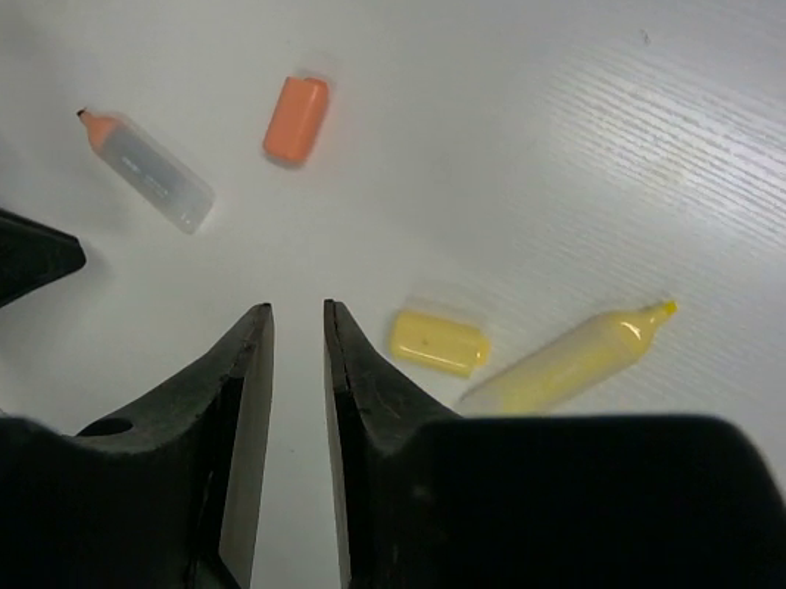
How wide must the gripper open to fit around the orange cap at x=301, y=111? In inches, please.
Best guess: 0.9 in.

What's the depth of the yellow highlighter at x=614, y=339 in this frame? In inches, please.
9.6 in or so.

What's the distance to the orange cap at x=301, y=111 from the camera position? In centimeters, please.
Around 28.5 cm.

